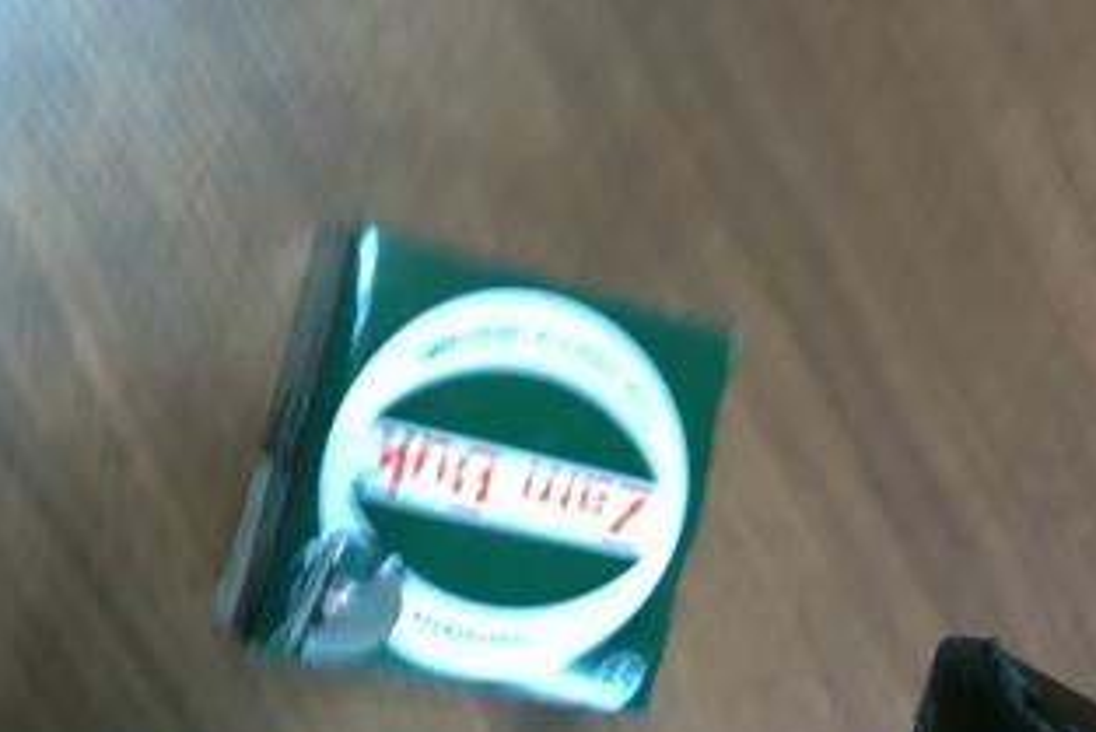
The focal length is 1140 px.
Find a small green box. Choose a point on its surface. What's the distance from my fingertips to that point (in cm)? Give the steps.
Where the fingertips would meet: pixel (371, 695), depth ≈ 9.5 cm
Small green box: pixel (474, 502), depth ≈ 16.8 cm
Ahead = object depth - fingertip depth = 16.8 - 9.5 = 7.3 cm
Right of the fingertips ≈ 1.4 cm
Down from the fingertips ≈ -0.3 cm
Total distance = √(ahead² + right² + down²) = √(7.3² + 1.4² + (-0.3)²) = 7.4 cm
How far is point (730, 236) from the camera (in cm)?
21.1
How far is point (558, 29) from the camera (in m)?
0.200
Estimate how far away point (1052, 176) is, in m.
0.234
